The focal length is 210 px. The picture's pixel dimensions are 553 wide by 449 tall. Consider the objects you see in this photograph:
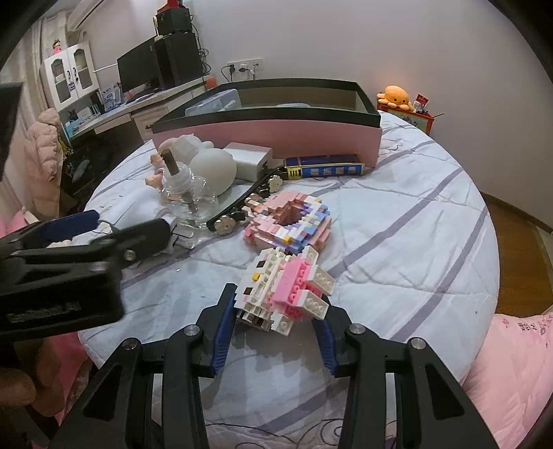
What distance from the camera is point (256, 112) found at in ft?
0.653

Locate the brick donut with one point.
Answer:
[294,224]

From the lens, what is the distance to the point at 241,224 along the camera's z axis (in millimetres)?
161

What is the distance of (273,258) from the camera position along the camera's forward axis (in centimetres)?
10.5

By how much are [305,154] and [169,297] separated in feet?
0.608

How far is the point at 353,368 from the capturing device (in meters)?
0.060

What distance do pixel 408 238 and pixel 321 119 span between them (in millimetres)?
135

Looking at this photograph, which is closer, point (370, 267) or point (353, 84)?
point (370, 267)

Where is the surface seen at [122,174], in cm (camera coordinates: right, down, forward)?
(-23.0, -7.9, 25.5)

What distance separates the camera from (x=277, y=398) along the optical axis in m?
0.078

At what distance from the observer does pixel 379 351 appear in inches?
2.34

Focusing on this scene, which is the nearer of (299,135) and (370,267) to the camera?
(370,267)

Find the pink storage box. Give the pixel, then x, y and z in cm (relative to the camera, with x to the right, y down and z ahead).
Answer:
(269, 132), at (-0.7, -9.7, 21.0)

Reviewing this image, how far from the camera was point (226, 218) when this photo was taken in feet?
0.506

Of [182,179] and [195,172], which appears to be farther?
[195,172]

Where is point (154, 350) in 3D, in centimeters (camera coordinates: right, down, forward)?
(-4.7, 4.8, 6.2)

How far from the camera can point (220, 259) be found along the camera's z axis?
14.0 cm

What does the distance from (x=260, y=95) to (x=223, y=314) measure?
42.3 cm
